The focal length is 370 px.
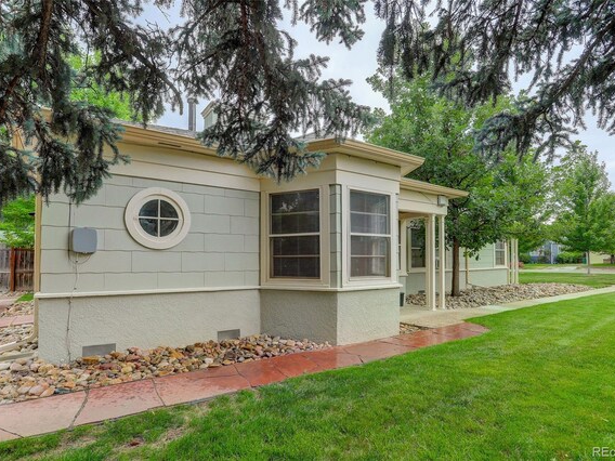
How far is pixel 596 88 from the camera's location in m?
3.83

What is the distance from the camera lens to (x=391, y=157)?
6075 mm

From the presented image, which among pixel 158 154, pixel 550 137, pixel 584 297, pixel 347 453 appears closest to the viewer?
pixel 347 453

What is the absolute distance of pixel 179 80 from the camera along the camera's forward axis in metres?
3.58

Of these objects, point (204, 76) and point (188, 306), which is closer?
point (204, 76)

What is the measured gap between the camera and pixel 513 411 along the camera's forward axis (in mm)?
3066

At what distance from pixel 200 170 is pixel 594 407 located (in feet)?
17.4

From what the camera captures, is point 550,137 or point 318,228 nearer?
point 550,137

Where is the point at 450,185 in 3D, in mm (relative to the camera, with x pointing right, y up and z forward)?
(3938, 1232, 10176)

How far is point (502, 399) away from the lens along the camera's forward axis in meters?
3.30

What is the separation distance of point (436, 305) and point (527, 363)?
196 inches

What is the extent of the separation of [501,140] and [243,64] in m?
3.04

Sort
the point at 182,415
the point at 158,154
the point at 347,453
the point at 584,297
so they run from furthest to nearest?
the point at 584,297 > the point at 158,154 > the point at 182,415 > the point at 347,453

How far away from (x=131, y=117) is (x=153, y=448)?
2898 millimetres

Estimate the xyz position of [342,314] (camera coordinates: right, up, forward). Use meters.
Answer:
(0.53, -1.25, 5.58)

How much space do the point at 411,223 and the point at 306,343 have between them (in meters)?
6.22

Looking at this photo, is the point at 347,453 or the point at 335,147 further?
the point at 335,147

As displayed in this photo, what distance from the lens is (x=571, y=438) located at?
2644 millimetres

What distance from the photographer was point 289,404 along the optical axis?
11.0 ft

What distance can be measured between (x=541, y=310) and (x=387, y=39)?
7.47 meters

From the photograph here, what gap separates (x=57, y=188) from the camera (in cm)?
374

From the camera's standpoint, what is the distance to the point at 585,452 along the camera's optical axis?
247 centimetres

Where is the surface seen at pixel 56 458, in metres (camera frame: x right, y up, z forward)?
(-1.66, -1.51, 2.52)
